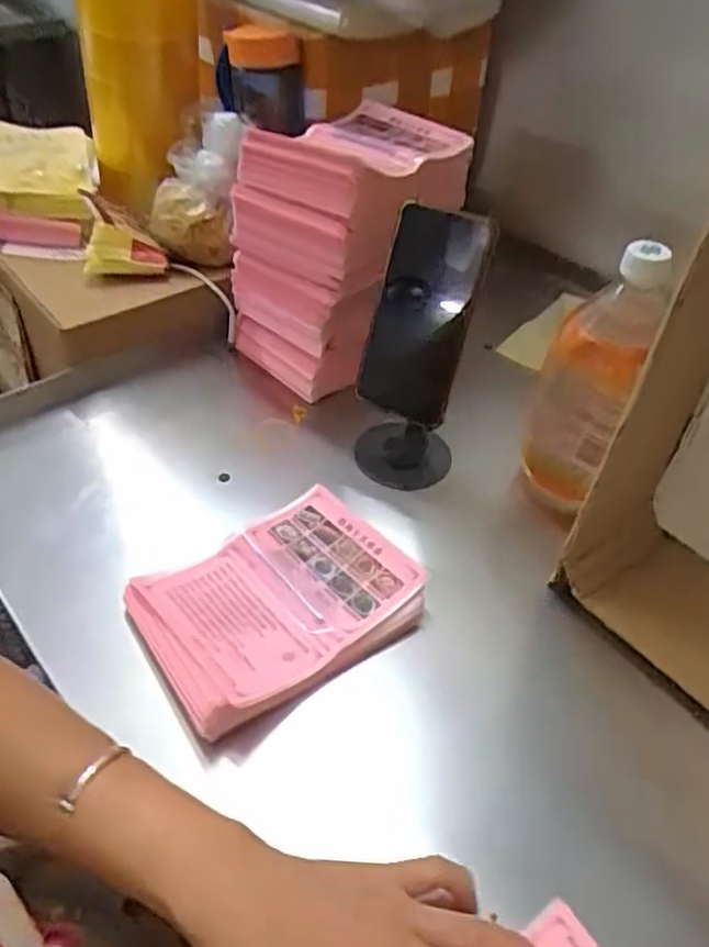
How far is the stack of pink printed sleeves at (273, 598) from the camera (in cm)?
48.6
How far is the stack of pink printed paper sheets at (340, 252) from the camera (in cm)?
66.0
